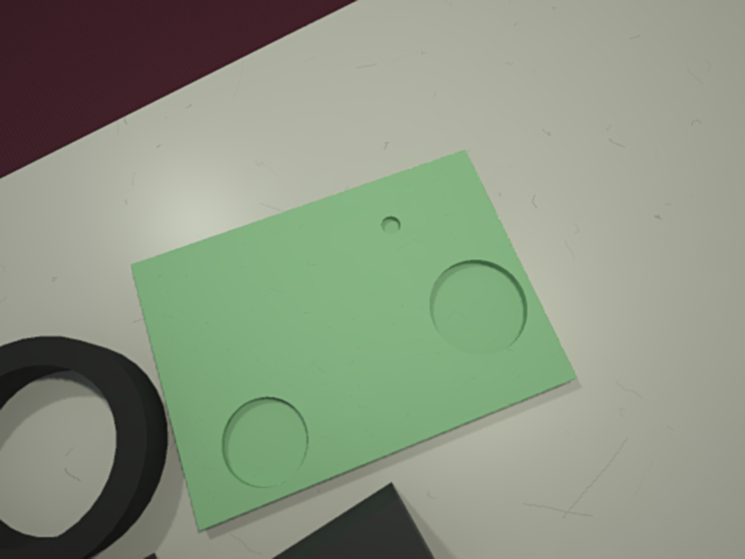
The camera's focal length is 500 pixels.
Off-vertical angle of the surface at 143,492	0°
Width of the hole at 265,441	4.1 cm
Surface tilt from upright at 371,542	90°
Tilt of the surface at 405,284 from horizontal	0°
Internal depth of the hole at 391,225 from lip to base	0.3 cm
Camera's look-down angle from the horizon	74°
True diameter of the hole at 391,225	1.0 cm
